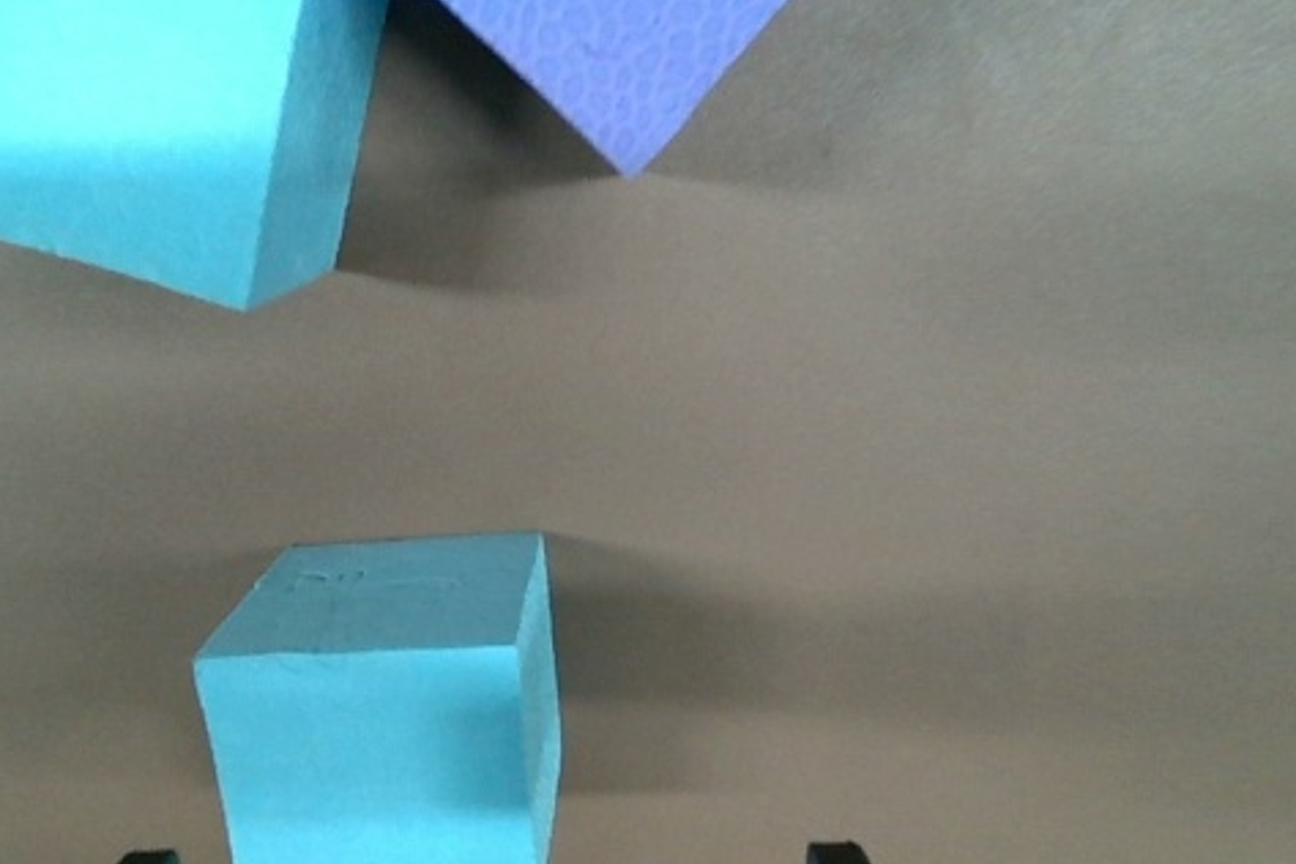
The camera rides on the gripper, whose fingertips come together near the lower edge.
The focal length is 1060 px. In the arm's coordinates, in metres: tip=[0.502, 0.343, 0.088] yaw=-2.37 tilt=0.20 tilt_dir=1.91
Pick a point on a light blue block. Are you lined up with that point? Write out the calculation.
Light blue block: at (138, 72)
Where the gripper would land: (521, 748)
Offset right in the picture ≈ -0.058 m
Offset up in the picture ≈ 0.118 m
Picture right, in the arm's axes = (cos(yaw), sin(yaw)) = (cos(-2.37), sin(-2.37)) = (-0.717, -0.697)
Picture up, in the arm's axes = (-sin(yaw), cos(yaw)) = (0.697, -0.717)
Move = offset right × picture right + offset up × picture up = -0.058 × (-0.717, -0.697) + 0.118 × (0.697, -0.717) = (0.124, -0.044) m
Goal = tip + move = (0.502, 0.343) + (0.124, -0.044) = (0.626, 0.299) m
Length of the move = √(0.124² + (-0.044)²) = 0.132 m
Lined up (within 0.02 m)? 0.132 ≥ 0.02, so no
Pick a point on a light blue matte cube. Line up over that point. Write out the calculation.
Light blue matte cube: at (381, 701)
Where the gripper would land: (521, 748)
Offset right in the picture ≈ -0.026 m
Offset up in the picture ≈ 0.009 m
Picture right, in the arm's axes = (cos(yaw), sin(yaw)) = (cos(-2.37), sin(-2.37)) = (-0.717, -0.697)
Picture up, in the arm's axes = (-sin(yaw), cos(yaw)) = (0.697, -0.717)
Move = offset right × picture right + offset up × picture up = -0.026 × (-0.717, -0.697) + 0.009 × (0.697, -0.717) = (0.025, 0.012) m
Goal = tip + move = (0.502, 0.343) + (0.025, 0.012) = (0.527, 0.355) m
Length of the move = √(0.025² + 0.012²) = 0.028 m
Lined up already (within 0.02 m)? 0.028 ≥ 0.02, so no
